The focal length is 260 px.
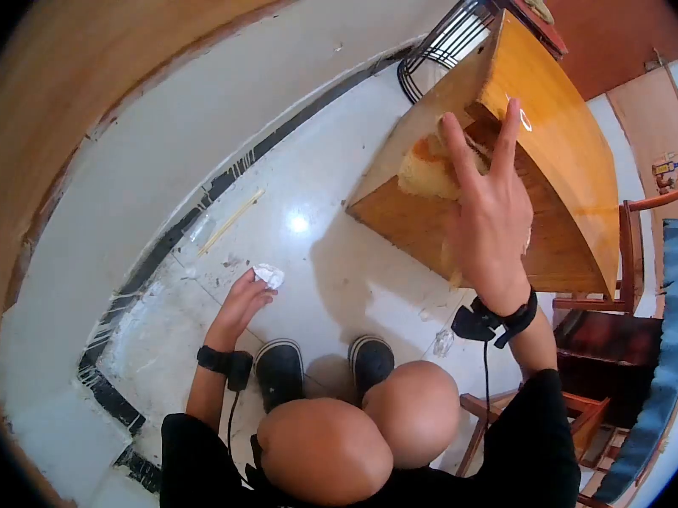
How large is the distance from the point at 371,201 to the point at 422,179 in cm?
25.0

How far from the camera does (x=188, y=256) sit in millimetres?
541

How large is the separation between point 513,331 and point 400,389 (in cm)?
13.7

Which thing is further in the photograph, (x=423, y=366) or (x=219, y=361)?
(x=219, y=361)

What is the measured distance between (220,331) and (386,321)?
427 millimetres

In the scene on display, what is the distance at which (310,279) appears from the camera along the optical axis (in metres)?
0.612

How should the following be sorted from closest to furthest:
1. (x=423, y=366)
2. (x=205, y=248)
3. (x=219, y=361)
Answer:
(x=423, y=366) < (x=219, y=361) < (x=205, y=248)

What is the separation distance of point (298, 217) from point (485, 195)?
48.3cm

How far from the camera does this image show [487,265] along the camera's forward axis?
201mm

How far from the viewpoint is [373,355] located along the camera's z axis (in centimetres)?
58.0

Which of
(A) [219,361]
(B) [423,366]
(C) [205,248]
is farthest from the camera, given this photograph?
(C) [205,248]

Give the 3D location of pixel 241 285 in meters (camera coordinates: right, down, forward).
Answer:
(-0.165, 0.055, 0.418)

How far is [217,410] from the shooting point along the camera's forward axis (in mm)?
346

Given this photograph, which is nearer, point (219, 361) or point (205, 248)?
point (219, 361)

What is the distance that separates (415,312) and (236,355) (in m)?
0.487

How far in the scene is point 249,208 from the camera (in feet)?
1.918

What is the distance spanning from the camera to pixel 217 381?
36.5cm

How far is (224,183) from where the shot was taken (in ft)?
1.773

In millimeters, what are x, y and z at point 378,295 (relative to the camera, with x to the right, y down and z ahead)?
(101, 107, 661)

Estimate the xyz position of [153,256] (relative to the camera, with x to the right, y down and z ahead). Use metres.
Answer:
(-0.451, 0.011, 0.515)

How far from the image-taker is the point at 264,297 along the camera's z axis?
0.455 metres

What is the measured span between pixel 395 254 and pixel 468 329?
0.435 metres

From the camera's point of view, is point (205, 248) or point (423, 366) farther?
point (205, 248)
